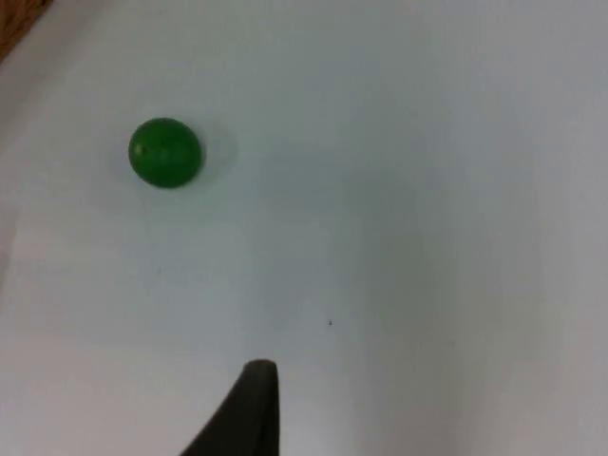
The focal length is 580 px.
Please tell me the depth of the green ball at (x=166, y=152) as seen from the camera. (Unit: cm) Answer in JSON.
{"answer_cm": 35.2}
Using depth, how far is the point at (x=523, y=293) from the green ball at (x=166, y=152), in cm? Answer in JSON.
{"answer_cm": 23.3}
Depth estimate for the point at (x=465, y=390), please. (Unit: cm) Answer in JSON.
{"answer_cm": 34.2}
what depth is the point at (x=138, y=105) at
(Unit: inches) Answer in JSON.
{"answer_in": 15.8}
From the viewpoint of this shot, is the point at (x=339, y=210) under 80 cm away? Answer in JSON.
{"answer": true}
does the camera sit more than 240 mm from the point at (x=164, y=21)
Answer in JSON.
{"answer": true}
